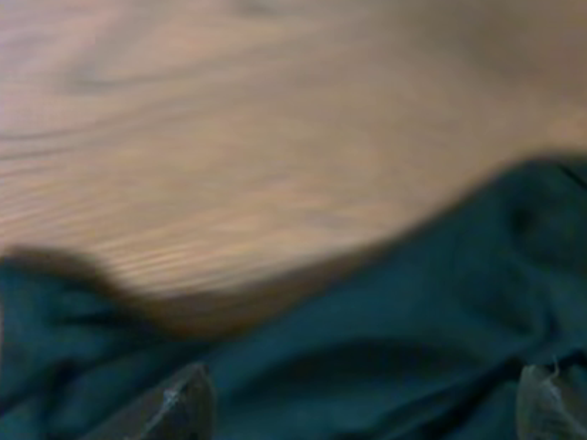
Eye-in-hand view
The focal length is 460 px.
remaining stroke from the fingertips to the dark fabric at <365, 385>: 13.8 centimetres
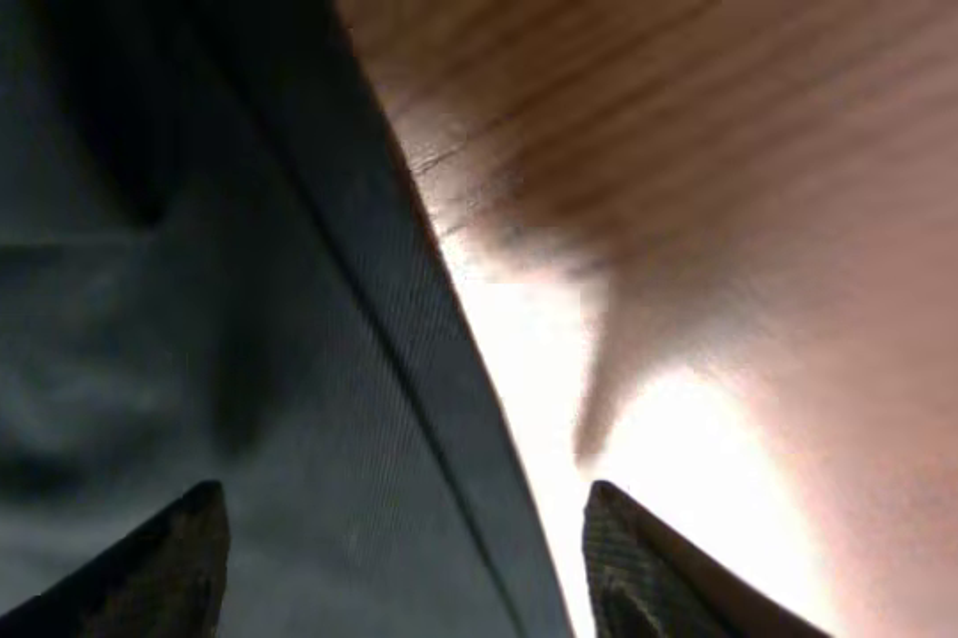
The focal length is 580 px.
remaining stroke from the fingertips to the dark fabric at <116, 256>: 1.0 centimetres
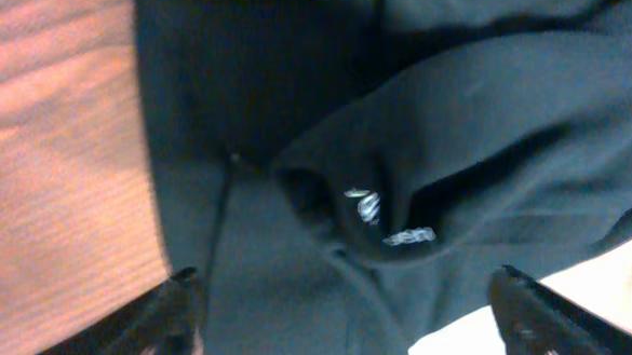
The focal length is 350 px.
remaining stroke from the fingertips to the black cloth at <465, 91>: 5.8 centimetres
